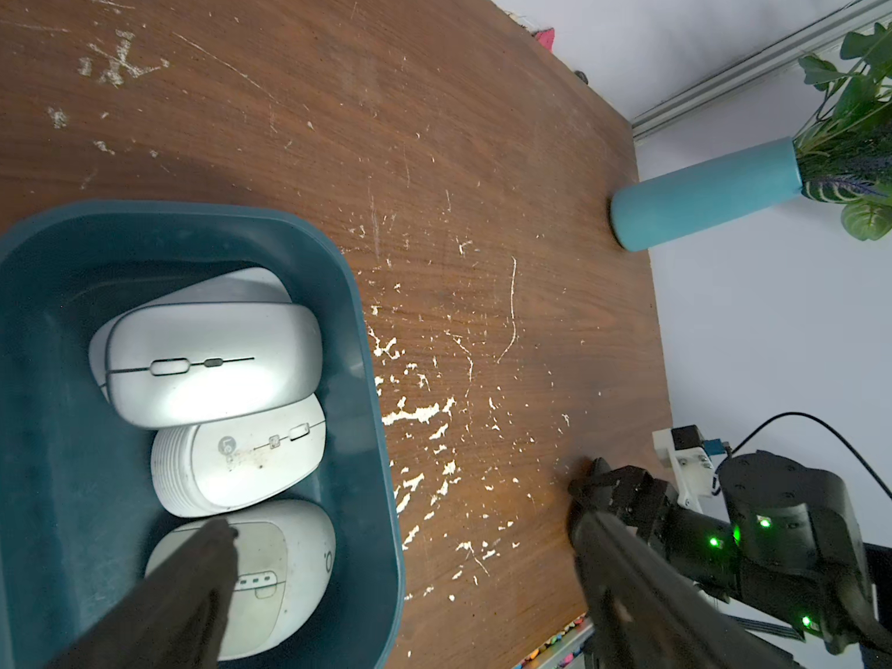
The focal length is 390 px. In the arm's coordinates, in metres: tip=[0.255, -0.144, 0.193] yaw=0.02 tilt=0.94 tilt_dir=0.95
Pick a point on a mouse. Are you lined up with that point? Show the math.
Mouse: at (223, 463)
Going straight down, the gripper lands at: (222, 473)
Offset right in the picture ~ 0.000 m
Offset up in the picture ~ 0.004 m
Picture right, in the arm's axes = (cos(yaw), sin(yaw)) = (cos(0.02), sin(0.02)) = (1.000, 0.020)
Picture up, in the arm's axes = (-sin(yaw), cos(yaw)) = (-0.020, 1.000)
Move = offset right * picture right + offset up * picture up = 0.000 * (1.000, 0.020) + 0.004 * (-0.020, 1.000) = (0.000, 0.004) m
New position = tip + move = (0.255, -0.144) + (0.000, 0.004) = (0.255, -0.140) m
Distance to move = sqrt(0.000**2 + 0.004**2) = 0.004 m
Lined up (within 0.02 m)? 0.004 < 0.02, so yes
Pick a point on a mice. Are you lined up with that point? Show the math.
Mice: at (200, 361)
Going straight down, the gripper lands at: (222, 473)
Offset right in the picture ~ -0.020 m
Offset up in the picture ~ 0.050 m
Picture right, in the arm's axes = (cos(yaw), sin(yaw)) = (cos(0.02), sin(0.02)) = (1.000, 0.020)
Picture up, in the arm's axes = (-sin(yaw), cos(yaw)) = (-0.020, 1.000)
Move = offset right * picture right + offset up * picture up = -0.020 * (1.000, 0.020) + 0.050 * (-0.020, 1.000) = (-0.021, 0.050) m
New position = tip + move = (0.255, -0.144) + (-0.021, 0.050) = (0.234, -0.094) m
Distance to move = sqrt((-0.021)**2 + 0.050**2) = 0.054 m
Lined up (within 0.02 m)? 0.054 >= 0.02, so no
